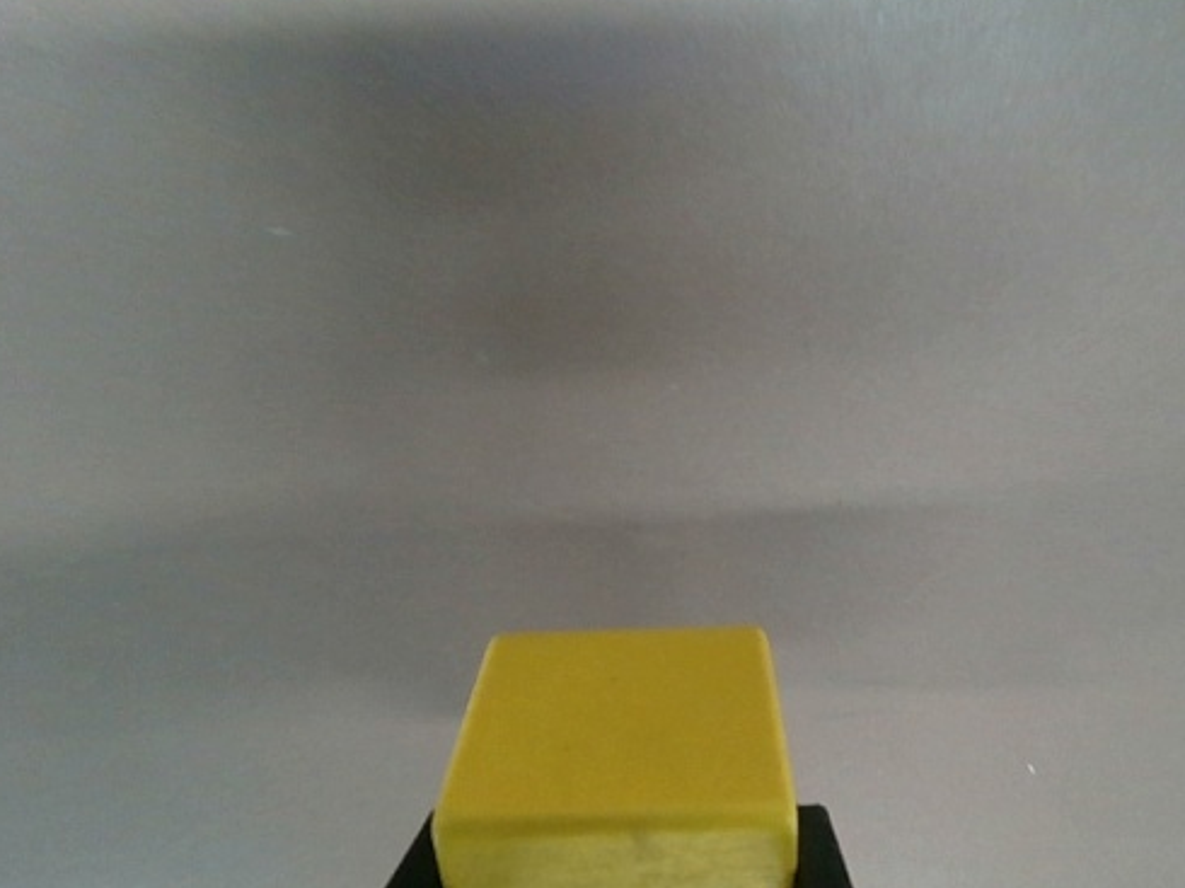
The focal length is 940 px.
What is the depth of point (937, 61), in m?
0.180
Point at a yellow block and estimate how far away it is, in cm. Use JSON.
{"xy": [617, 809], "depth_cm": 12.5}
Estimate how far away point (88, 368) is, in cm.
20.2
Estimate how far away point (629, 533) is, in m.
0.223
